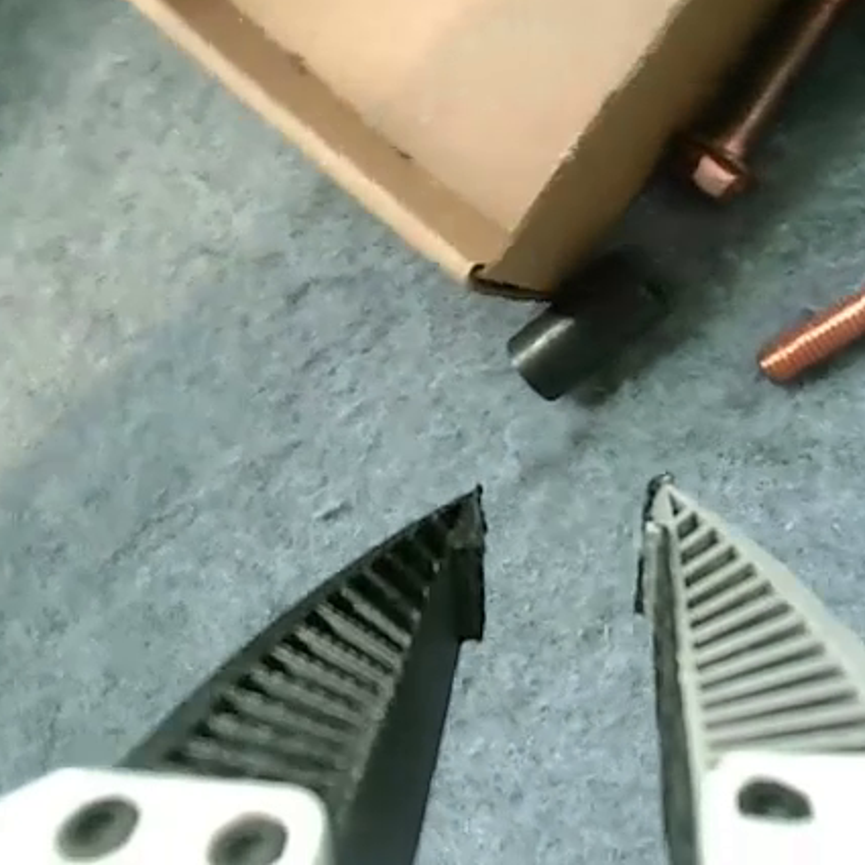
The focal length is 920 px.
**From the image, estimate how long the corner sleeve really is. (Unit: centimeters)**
3.5 centimeters

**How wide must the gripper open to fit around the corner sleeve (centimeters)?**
1.9 centimeters

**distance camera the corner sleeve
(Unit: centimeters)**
20.0 centimeters

